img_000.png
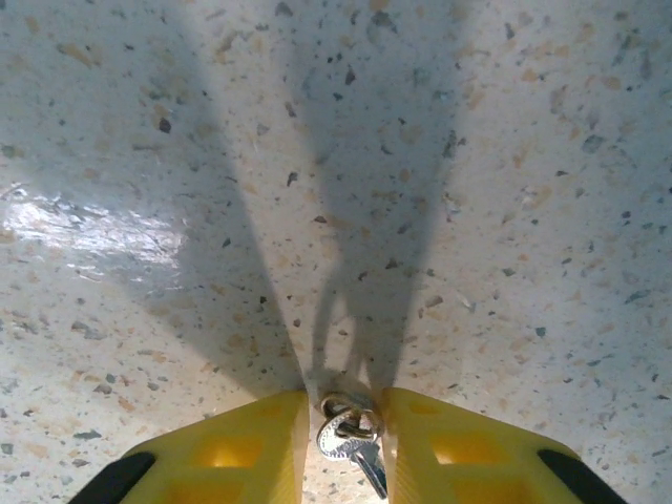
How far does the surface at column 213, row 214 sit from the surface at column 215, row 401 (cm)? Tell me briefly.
Roughly 4.3 centimeters.
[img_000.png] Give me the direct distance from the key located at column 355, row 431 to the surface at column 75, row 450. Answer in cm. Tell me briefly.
approx 6.4 centimeters
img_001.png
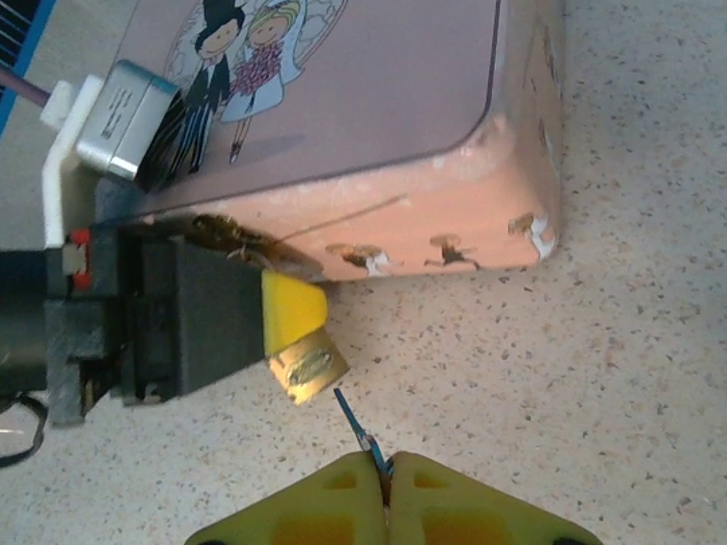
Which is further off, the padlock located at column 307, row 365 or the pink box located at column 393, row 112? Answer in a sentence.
The padlock sits farther back.
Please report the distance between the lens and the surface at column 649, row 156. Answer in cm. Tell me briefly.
21.7 centimeters, roughly.
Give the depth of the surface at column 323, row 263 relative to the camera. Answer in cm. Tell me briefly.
Roughly 23.8 centimeters.
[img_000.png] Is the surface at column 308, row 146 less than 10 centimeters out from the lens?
yep
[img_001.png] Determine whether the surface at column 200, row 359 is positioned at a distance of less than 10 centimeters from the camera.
nope
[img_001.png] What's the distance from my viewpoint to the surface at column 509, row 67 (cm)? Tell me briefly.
Approximately 15.1 centimeters.
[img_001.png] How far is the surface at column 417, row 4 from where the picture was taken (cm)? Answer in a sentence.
It's 17.5 centimeters away.
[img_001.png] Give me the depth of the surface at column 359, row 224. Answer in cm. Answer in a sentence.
I'd estimate 19.3 centimeters.
